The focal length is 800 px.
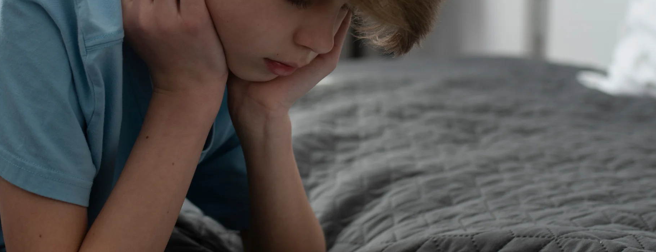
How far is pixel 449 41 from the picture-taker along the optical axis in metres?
3.07

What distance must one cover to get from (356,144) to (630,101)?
2.00ft

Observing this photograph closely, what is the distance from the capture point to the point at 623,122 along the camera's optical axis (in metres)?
1.35

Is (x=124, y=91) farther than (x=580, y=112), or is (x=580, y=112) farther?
(x=580, y=112)

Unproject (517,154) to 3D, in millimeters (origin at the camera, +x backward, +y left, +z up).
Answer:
(-1121, -254, -39)

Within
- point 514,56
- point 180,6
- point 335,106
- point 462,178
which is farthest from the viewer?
point 514,56

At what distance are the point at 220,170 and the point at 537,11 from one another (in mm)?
1926

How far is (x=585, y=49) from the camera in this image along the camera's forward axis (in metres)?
2.38

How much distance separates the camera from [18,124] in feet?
1.85

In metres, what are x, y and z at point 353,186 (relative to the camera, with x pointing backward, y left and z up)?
(-0.97, -0.03, -0.07)

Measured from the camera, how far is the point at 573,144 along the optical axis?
117cm

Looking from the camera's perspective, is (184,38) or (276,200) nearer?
(184,38)

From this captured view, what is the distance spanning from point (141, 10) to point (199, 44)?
0.05 metres

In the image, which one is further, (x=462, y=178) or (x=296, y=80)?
(x=462, y=178)

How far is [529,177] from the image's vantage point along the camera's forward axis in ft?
3.33

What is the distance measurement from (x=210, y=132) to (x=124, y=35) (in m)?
0.18

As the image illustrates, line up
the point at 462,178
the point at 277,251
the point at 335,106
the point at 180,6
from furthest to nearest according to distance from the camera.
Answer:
the point at 335,106 > the point at 462,178 > the point at 277,251 > the point at 180,6

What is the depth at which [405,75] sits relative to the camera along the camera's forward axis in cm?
170

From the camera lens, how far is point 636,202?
0.89 metres

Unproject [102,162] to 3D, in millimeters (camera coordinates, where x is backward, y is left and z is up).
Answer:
(-668, 191, -31)

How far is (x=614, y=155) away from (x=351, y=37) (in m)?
1.98

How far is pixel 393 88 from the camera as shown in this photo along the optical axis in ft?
5.18

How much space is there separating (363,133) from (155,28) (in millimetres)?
634
